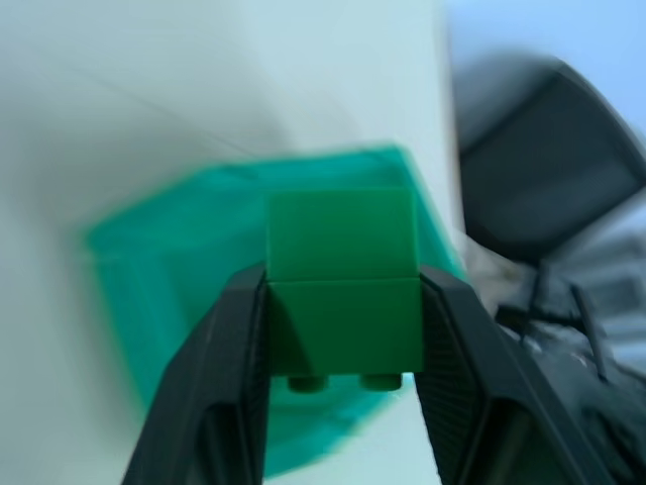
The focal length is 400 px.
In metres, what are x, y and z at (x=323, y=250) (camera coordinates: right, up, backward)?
(0.001, -0.002, -0.080)

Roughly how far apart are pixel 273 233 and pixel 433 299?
34 millimetres

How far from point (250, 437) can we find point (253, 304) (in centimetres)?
2.1

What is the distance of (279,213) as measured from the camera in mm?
81

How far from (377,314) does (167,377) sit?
0.130 ft

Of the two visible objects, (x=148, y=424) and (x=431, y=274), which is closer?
(x=148, y=424)

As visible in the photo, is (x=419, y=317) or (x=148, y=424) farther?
(x=419, y=317)

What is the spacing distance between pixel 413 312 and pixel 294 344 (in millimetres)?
24

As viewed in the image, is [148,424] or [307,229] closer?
[148,424]

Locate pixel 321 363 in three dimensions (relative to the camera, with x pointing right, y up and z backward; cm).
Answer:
(0.1, -2.4, -7.7)

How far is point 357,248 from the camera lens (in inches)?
3.17

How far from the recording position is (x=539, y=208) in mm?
812

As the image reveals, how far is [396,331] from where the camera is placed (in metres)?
0.078

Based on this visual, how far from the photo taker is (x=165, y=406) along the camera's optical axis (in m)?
0.059

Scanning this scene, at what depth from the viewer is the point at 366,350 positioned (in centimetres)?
7.8

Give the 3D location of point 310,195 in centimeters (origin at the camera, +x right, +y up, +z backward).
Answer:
(-0.2, 1.0, -8.3)

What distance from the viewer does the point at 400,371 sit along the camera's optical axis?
0.078 metres

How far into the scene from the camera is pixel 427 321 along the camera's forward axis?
0.076 m

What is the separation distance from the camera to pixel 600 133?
770 millimetres
